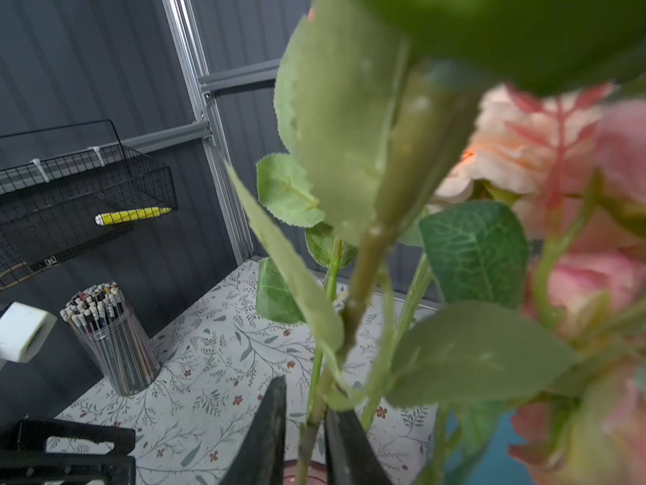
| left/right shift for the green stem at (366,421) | 0.6 in to the right |
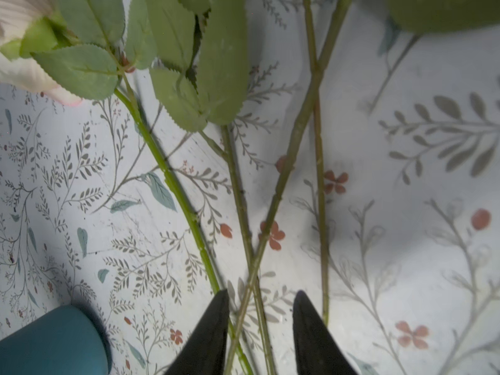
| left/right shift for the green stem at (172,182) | 2.5 in to the left |
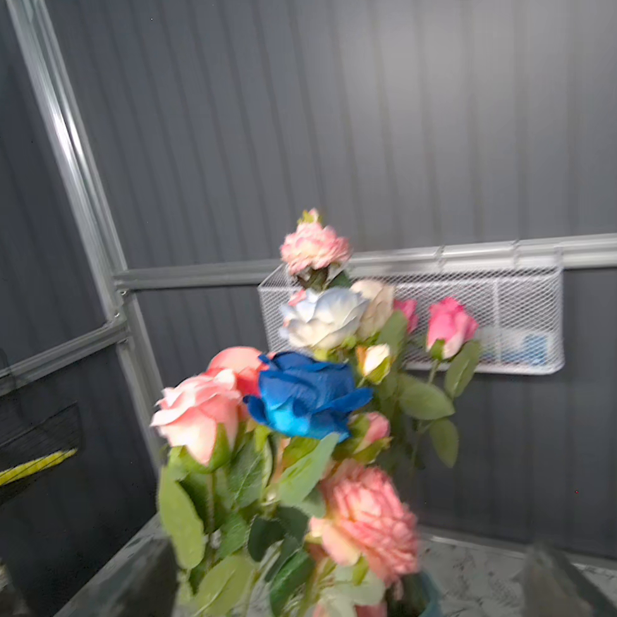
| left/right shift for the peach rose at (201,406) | 4.0 in to the left |
